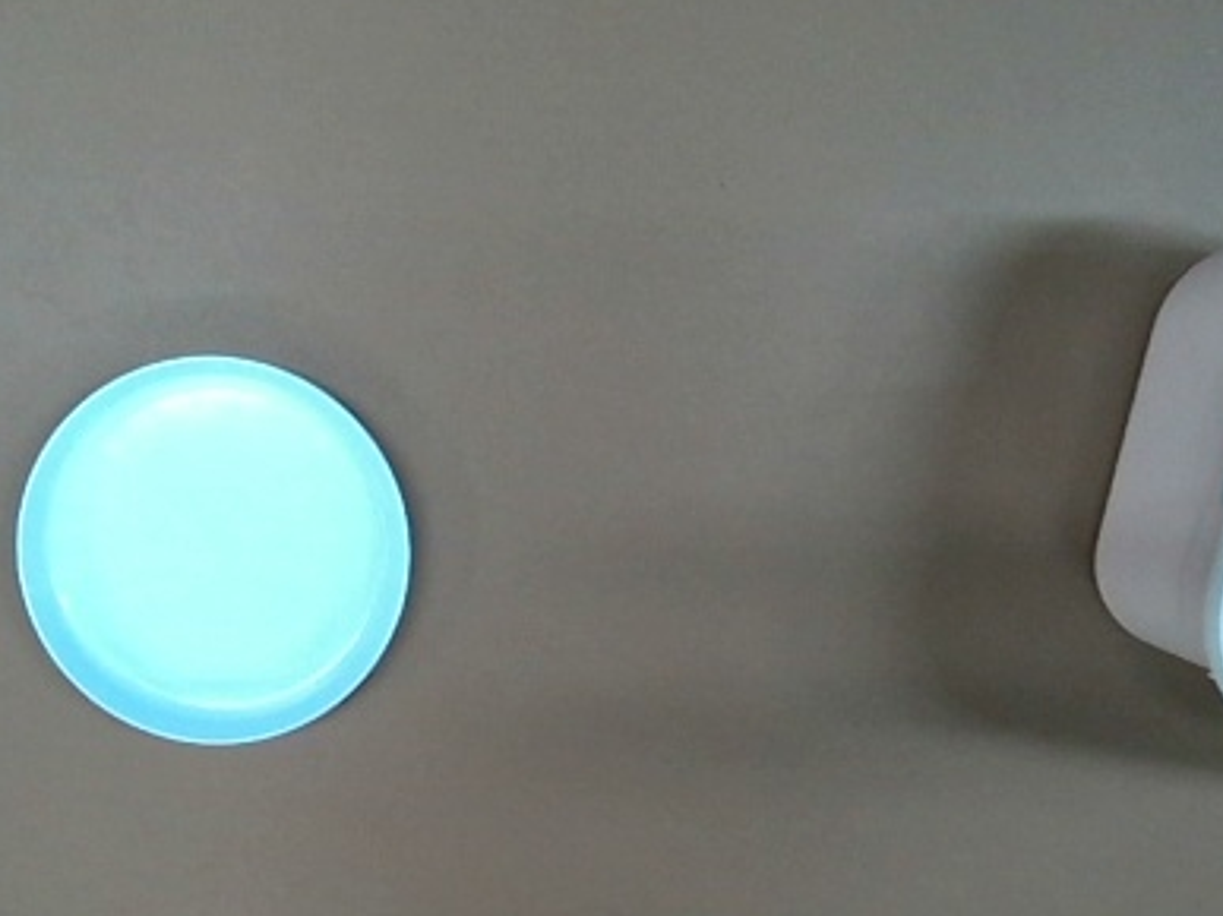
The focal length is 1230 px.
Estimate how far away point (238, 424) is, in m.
0.584
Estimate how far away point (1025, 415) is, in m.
0.600
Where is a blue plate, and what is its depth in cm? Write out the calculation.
Pixel: (213, 551)
Endpoints: (17, 551), (409, 551)
Size in pixels = 409 − 17 = 392 px
Real size ≈ 18.7 cm
Depth = focal length × real size / size in pixels = 1230 × 18.7 / 392 = 58.7 cm
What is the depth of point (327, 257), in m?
0.579
